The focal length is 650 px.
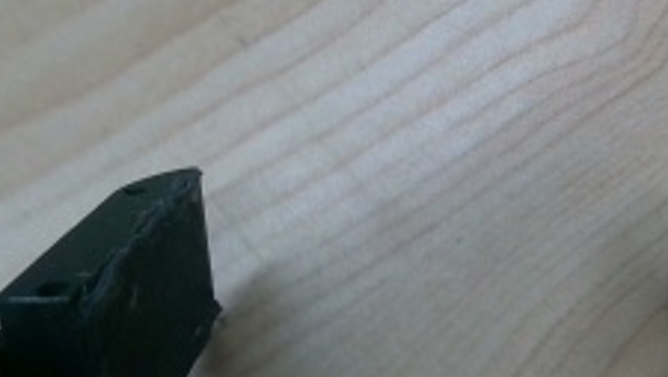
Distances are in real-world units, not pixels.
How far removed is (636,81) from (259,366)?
0.281ft

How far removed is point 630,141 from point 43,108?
0.368 ft

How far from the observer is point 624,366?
9.6 centimetres

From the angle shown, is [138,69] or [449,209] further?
[138,69]

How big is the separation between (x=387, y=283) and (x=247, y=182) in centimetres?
3.2

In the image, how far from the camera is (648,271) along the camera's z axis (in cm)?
10.1

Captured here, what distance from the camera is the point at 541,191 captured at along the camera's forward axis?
0.11m

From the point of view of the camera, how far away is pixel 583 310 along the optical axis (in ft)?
0.33

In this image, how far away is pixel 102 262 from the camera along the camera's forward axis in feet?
0.23

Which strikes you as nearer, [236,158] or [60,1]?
[236,158]

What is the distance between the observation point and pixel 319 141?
0.397 feet

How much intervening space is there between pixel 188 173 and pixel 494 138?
0.06 m

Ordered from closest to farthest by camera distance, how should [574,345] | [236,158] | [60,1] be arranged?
[574,345] < [236,158] < [60,1]

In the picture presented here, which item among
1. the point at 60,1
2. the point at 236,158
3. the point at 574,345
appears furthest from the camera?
the point at 60,1

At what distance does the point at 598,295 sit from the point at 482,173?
0.03 metres

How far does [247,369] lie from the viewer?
105mm

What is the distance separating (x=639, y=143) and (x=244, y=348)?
3.06 inches

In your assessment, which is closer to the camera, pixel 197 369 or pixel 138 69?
pixel 197 369

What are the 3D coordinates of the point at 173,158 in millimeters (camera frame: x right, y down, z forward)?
(-29, -5, 124)

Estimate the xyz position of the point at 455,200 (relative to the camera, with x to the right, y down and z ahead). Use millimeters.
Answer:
(21, 2, 112)

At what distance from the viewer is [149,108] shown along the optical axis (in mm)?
130

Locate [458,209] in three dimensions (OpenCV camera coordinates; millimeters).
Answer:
(22, 4, 111)

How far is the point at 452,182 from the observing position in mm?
113
